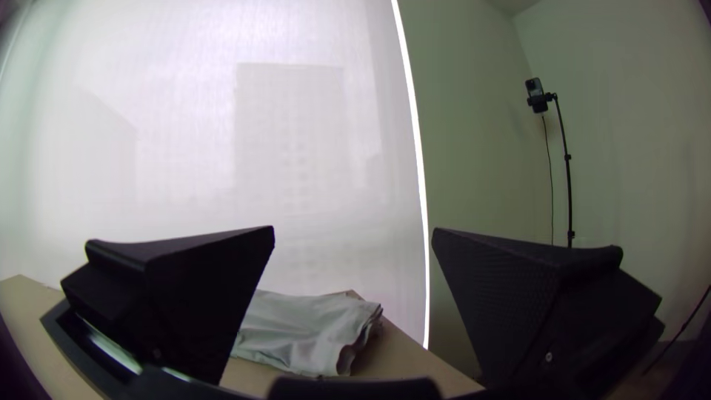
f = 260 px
Prompt: At what distance from the camera does the shirt seen at (304,332) appear?
(1) 33.2 centimeters
(2) 14.7 centimeters
(3) 22.1 centimeters
Response: 1

Prompt: Tell me: the phone seen at (537,97) or the surface at (369,284), which is nearer the camera?
(1) the phone seen at (537,97)
(2) the surface at (369,284)
Response: 2

Prompt: Judging from the image, how far is the shirt seen at (304,332) from the surface at (369,284)?
(1) 9.6 centimeters
(2) 5.1 centimeters
(3) 18.1 centimeters
(4) 34.1 centimeters
Response: 4

